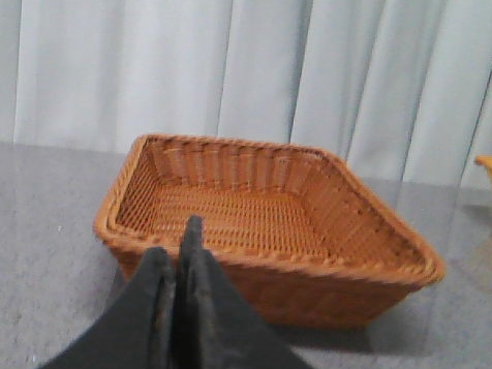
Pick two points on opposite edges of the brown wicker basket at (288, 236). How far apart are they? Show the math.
Real size ≈ 26.1 cm
Edge pixels: (116, 180), (437, 280)
Apparent size = √((437 − 116)² + (280 − 180)²) = 336 px
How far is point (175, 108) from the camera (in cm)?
79.0
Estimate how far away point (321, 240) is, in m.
0.506
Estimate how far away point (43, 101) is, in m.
0.787
